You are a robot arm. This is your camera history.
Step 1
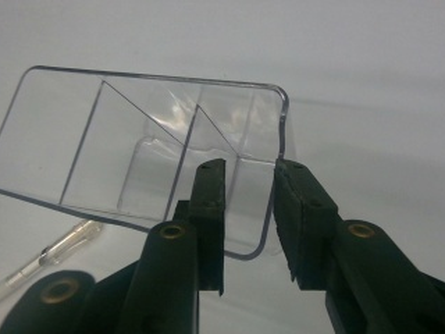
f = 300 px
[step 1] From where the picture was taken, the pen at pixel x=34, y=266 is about 24cm away.
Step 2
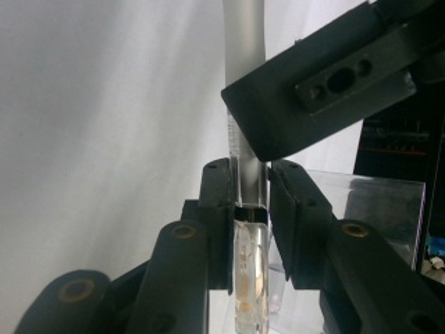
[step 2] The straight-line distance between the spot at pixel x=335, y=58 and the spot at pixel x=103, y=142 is 9cm.
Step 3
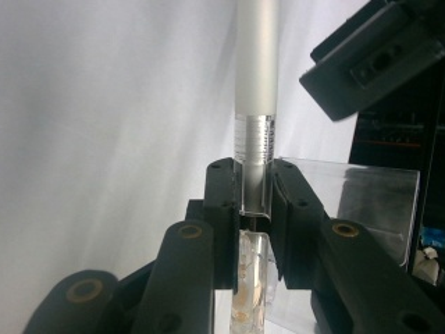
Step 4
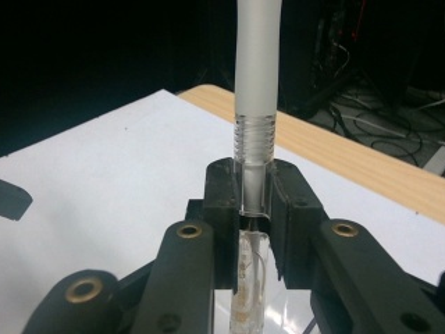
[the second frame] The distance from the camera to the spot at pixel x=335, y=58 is 7cm.
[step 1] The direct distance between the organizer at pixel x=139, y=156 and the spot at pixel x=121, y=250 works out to 7cm.
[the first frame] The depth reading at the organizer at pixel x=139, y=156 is 24cm.
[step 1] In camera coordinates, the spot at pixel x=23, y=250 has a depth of 25cm.
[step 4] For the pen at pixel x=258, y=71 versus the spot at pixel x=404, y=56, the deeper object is the spot at pixel x=404, y=56.
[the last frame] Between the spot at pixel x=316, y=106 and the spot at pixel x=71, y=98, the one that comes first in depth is the spot at pixel x=71, y=98.
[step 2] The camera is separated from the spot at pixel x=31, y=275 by 10cm.
